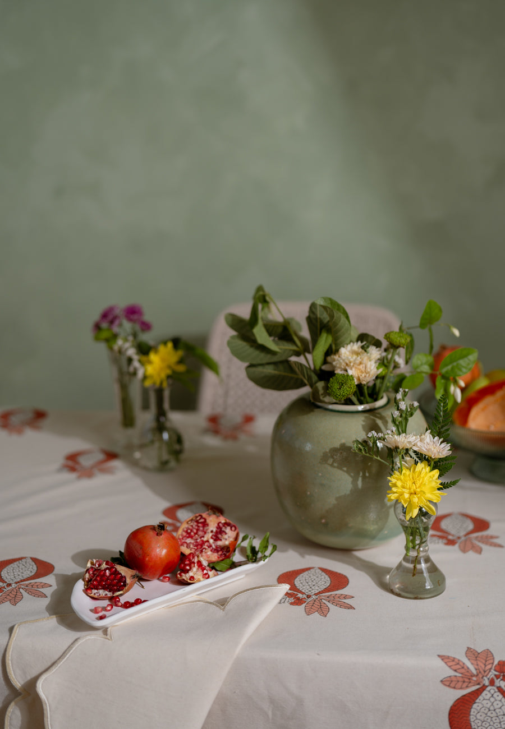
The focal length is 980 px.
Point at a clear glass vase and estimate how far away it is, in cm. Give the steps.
Location: (125, 402)
Opposite edges: (121, 353), (128, 455)
Size in the image = √((128 − 121)² + (455 − 353)²) = 102 px
Actual size ≈ 17.9 cm
Depth = focal length × actual size ÷ size in the image = 980 × 17.9 ÷ 102 = 172.0 cm
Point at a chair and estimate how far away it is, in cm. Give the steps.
Location: (233, 371)
Opposite edges: (198, 394), (388, 310)
Size in the image = √((388 − 198)² + (394 − 310)²) = 208 px
Actual size ≈ 45.0 cm
Depth = focal length × actual size ÷ size in the image = 980 × 45.0 ÷ 208 = 212.0 cm
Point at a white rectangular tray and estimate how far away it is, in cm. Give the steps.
Location: (150, 595)
Opposite edges: (76, 612), (262, 563)
Size in the image = √((262 − 76)² + (612 − 563)²) = 192 px
Actual size ≈ 23.5 cm
Depth = focal length × actual size ÷ size in the image = 980 × 23.5 ÷ 192 = 119.9 cm
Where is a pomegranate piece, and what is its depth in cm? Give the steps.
Location: (208, 536)
Opposite edges: (177, 533), (238, 539)
Size in the image = √((238 − 177)² + (539 − 533)²) = 61 px
Actual size ≈ 8.0 cm
Depth = focal length × actual size ÷ size in the image = 980 × 8.0 ÷ 61 = 128.5 cm
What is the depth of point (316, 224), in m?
2.41
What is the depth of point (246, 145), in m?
2.37
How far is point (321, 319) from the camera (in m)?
1.30
